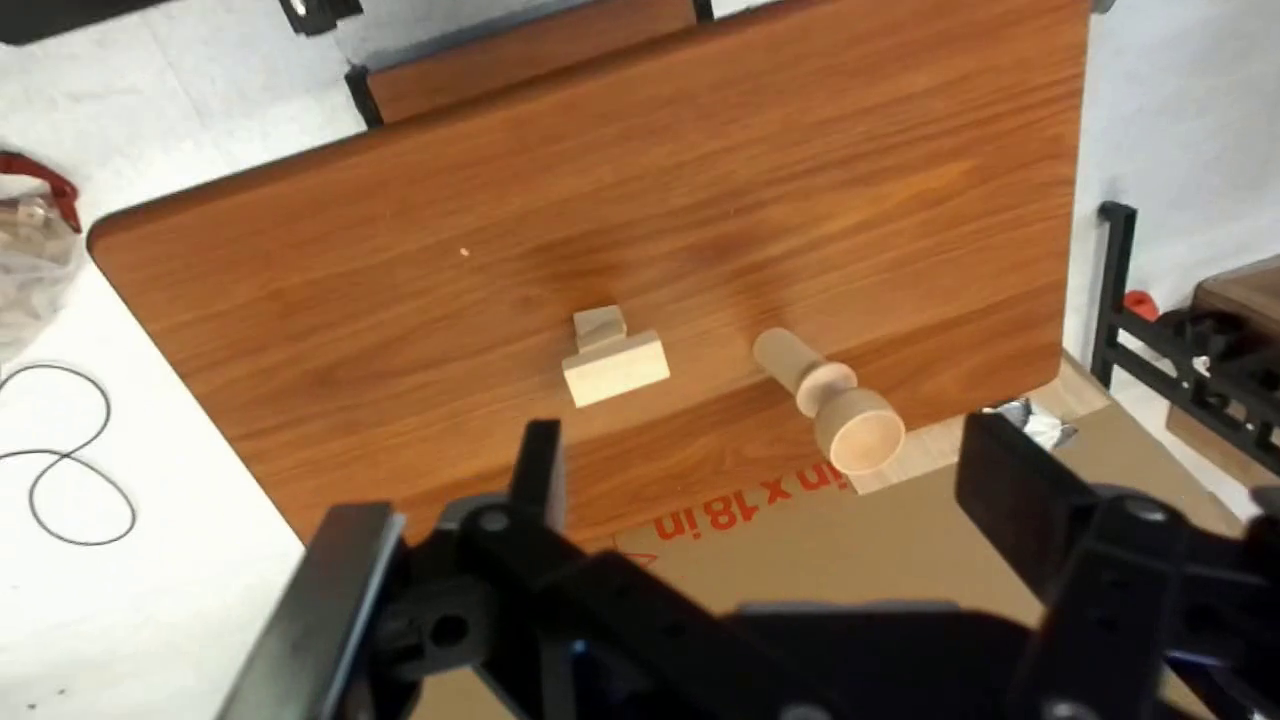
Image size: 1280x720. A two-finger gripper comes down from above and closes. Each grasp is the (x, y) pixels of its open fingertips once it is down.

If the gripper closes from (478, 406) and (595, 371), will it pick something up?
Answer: No

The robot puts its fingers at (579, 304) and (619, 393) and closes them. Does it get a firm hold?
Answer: Yes

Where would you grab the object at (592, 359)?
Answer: [[545, 381], [672, 318]]

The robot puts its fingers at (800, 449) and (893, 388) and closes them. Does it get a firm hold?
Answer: Yes

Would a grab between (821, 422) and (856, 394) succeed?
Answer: No

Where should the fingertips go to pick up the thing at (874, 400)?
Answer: [[797, 446], [889, 379]]

